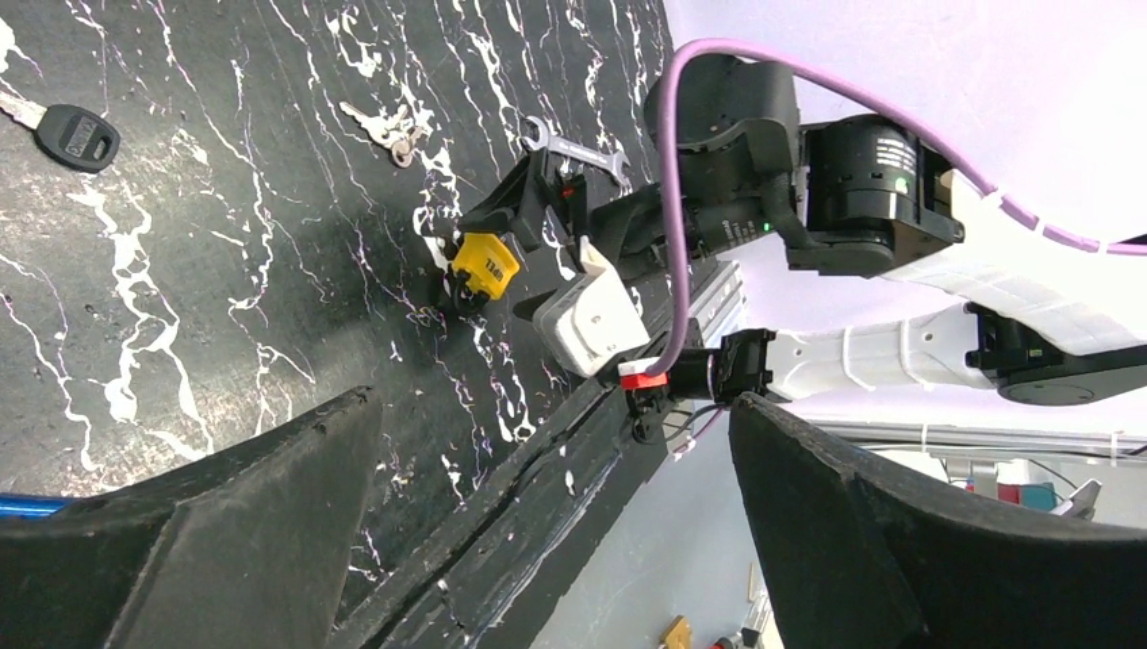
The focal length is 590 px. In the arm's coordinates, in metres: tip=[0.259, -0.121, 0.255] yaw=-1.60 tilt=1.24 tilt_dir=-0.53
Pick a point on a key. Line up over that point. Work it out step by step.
Key: at (77, 138)
Spot straight below the gripper: (164, 394)
Offset right in the image ≈ -0.044 m
Offset up in the image ≈ 0.115 m
Image right, in the arm's axes = (cos(yaw), sin(yaw)) = (cos(-1.60), sin(-1.60)) = (-0.029, -1.000)
Image up, in the arm's axes = (-sin(yaw), cos(yaw)) = (1.000, -0.029)
Move = offset right × image right + offset up × image up = -0.044 × (-0.029, -1.000) + 0.115 × (1.000, -0.029) = (0.116, 0.041) m
New position = tip + move = (0.259, -0.121) + (0.116, 0.041) = (0.375, -0.080) m
Length of the move = √(0.116² + 0.041²) = 0.123 m
Already lined up (within 0.02 m)? 0.123 ≥ 0.02, so no
